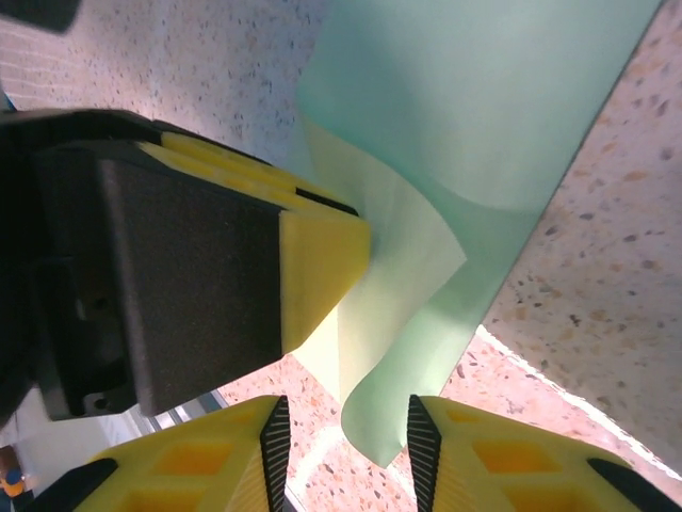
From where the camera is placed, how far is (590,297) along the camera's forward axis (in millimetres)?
98

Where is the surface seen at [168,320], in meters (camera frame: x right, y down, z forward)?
(-0.035, 0.012, 0.083)

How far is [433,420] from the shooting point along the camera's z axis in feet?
0.244

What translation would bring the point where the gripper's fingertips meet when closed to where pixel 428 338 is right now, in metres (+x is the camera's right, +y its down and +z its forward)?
(0.025, -0.010, 0.036)

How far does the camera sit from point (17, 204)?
0.257 ft

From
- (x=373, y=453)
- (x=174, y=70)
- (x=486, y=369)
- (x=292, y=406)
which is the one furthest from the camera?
(x=174, y=70)

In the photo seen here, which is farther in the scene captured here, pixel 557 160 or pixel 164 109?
pixel 164 109

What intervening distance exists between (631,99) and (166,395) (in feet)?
0.384

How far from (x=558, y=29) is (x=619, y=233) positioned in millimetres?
49

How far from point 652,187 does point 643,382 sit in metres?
0.043

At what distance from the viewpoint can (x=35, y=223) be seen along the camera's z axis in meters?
0.083

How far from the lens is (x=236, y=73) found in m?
0.177

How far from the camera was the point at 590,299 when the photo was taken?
9.8 centimetres

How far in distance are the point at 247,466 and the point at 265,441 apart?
11 millimetres

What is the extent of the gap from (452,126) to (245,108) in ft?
0.319

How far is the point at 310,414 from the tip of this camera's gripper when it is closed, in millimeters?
85

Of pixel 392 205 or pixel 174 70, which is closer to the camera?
pixel 392 205

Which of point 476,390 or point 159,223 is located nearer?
point 159,223

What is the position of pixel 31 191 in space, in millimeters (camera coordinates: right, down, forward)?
(-62, -14, 82)

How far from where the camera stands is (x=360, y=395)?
0.494ft

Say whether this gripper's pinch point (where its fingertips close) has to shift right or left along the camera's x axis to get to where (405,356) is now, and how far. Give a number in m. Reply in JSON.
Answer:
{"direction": "right", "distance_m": 0.019}

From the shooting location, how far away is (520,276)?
0.108m

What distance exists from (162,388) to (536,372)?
0.091 meters

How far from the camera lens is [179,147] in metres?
0.113

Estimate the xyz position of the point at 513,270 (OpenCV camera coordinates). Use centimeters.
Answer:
(4.5, 0.3, 10.9)

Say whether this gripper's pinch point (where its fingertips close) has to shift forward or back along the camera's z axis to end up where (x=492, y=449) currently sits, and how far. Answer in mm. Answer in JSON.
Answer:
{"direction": "back", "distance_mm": 24}

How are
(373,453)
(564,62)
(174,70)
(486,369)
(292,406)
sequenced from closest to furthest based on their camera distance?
(564,62) → (486,369) → (373,453) → (292,406) → (174,70)
